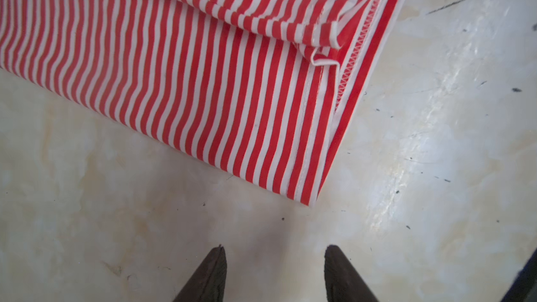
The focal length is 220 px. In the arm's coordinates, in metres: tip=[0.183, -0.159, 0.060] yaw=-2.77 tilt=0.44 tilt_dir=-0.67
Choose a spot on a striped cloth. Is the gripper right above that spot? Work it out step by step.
Striped cloth: pixel (223, 51)
Where the gripper would land: (288, 214)
Offset right in the image ≈ -0.043 m
Offset up in the image ≈ 0.102 m
Image right, in the arm's axes = (cos(yaw), sin(yaw)) = (cos(-2.77), sin(-2.77)) = (-0.932, -0.363)
Image up, in the arm's axes = (-sin(yaw), cos(yaw)) = (0.363, -0.932)
Move = offset right * image right + offset up * image up = -0.043 * (-0.932, -0.363) + 0.102 * (0.363, -0.932) = (0.077, -0.079) m
New position = tip + move = (0.183, -0.159) + (0.077, -0.079) = (0.260, -0.238) m
Length of the move = sqrt(0.077^2 + (-0.079)^2) = 0.110 m
Lined up (within 0.02 m)? 0.110 >= 0.02, so no
